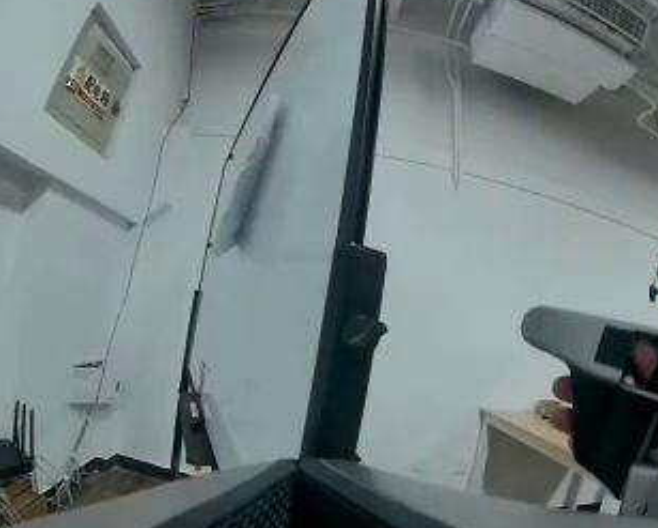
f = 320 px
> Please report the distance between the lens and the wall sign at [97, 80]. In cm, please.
115.8 cm
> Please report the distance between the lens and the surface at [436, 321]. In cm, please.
181.5 cm
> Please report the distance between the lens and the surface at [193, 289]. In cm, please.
171.6 cm
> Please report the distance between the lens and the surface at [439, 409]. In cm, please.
173.8 cm
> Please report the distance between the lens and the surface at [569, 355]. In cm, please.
13.7 cm
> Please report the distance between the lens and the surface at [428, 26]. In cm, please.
207.6 cm
